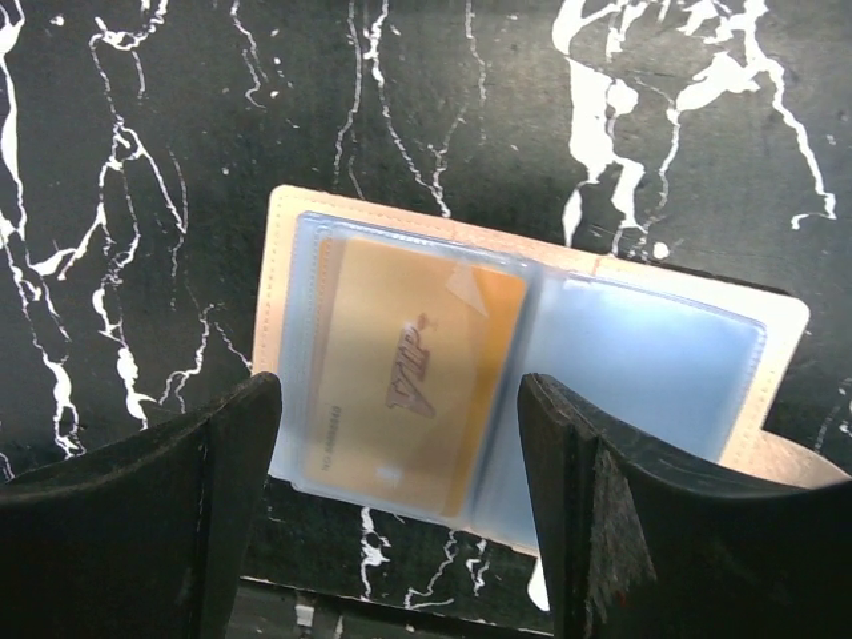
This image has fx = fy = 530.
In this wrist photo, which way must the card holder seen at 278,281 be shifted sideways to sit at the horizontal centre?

right

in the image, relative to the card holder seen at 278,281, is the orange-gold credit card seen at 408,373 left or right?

right

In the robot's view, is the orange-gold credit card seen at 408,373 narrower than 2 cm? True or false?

false

